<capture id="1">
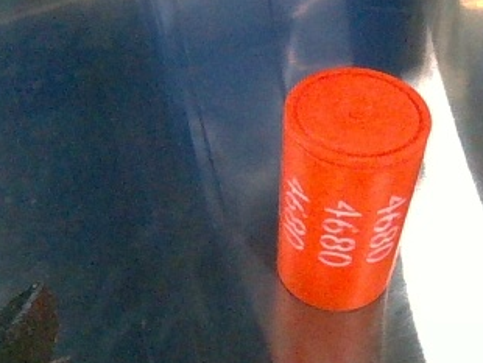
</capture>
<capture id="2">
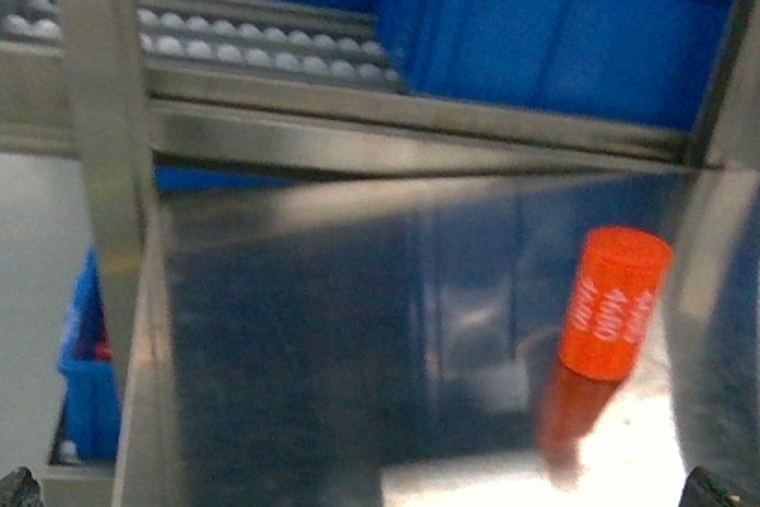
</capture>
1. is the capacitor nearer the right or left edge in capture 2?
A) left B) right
B)
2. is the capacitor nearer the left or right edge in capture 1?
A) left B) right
B)
